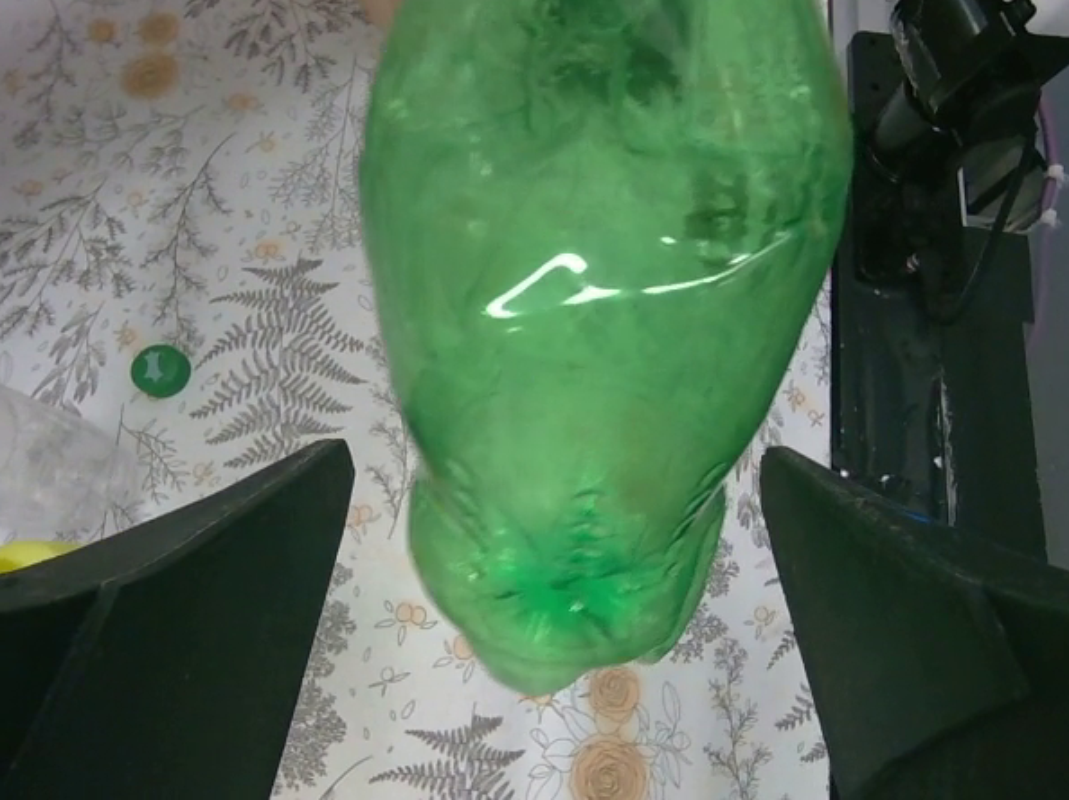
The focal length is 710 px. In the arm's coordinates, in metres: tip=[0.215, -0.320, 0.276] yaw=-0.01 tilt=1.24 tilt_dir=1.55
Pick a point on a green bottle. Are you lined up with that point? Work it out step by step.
Green bottle: at (607, 151)
Going straight down, the gripper lands at: (553, 460)
Error right in the image ≈ 0.004 m
Error up in the image ≈ 0.013 m
Image right, in the arm's axes = (cos(yaw), sin(yaw)) = (cos(-0.01), sin(-0.01)) = (1.000, -0.010)
Image up, in the arm's axes = (-sin(yaw), cos(yaw)) = (0.010, 1.000)
Move = error right · image right + error up · image up = 0.004 · (1.000, -0.010) + 0.013 · (0.010, 1.000) = (0.004, 0.013) m
Target = tip + move = (0.215, -0.320) + (0.004, 0.013) = (0.219, -0.307) m
Length of the move = √(0.004² + 0.013²) = 0.014 m
Lined up (within 0.02 m)? 0.014 < 0.02, so yes
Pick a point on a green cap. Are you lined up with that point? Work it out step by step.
Green cap: at (161, 369)
Going straight down, the gripper lands at: (553, 460)
Error right in the image ≈ -0.221 m
Error up in the image ≈ 0.108 m
Image right, in the arm's axes = (cos(yaw), sin(yaw)) = (cos(-0.01), sin(-0.01)) = (1.000, -0.010)
Image up, in the arm's axes = (-sin(yaw), cos(yaw)) = (0.010, 1.000)
Move = error right · image right + error up · image up = -0.221 · (1.000, -0.010) + 0.108 · (0.010, 1.000) = (-0.220, 0.110) m
Target = tip + move = (0.215, -0.320) + (-0.220, 0.110) = (-0.005, -0.210) m
Length of the move = √((-0.220)² + 0.110²) = 0.246 m
Lined up (within 0.02 m)? 0.246 ≥ 0.02, so no
